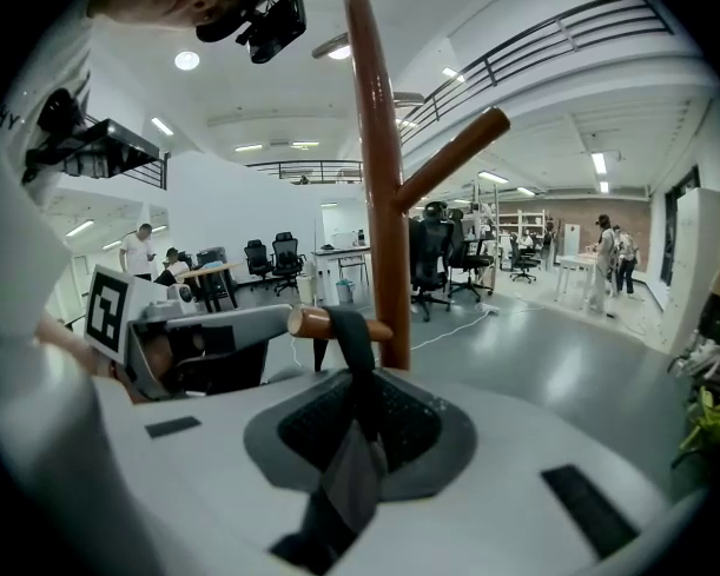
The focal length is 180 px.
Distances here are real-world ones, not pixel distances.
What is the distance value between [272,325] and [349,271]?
3347 millimetres

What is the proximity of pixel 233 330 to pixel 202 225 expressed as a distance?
4.883 metres

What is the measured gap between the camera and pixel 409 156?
3.235 m

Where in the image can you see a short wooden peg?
[311,324]

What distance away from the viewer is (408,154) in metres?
3.246

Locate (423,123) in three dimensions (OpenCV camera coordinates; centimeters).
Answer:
(140.1, -358.4, 287.2)

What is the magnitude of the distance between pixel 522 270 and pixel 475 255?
275.8cm

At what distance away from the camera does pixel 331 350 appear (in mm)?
1475

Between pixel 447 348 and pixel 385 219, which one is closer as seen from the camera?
pixel 385 219

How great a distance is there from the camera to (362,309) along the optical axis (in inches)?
92.57

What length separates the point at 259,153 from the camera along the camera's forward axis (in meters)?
6.031

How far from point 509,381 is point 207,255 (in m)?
4.725

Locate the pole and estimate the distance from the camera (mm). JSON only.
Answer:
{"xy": [378, 183], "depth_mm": 118}

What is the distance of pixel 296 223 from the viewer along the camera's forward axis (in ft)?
14.157

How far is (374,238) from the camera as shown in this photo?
134 mm

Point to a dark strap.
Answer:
(354,371)

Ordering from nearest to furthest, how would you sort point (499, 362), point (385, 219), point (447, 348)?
1. point (385, 219)
2. point (499, 362)
3. point (447, 348)

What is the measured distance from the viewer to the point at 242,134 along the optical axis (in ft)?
16.299

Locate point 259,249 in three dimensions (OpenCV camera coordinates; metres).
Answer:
(-2.312, -0.884, 3.719)

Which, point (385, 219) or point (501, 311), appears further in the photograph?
point (501, 311)
